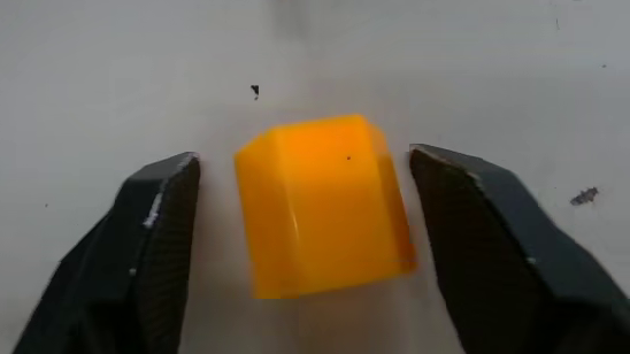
Does the yellow block measure less than 5 cm from side to side?

Yes.

distance from camera to the yellow block?

Around 8.2 cm.

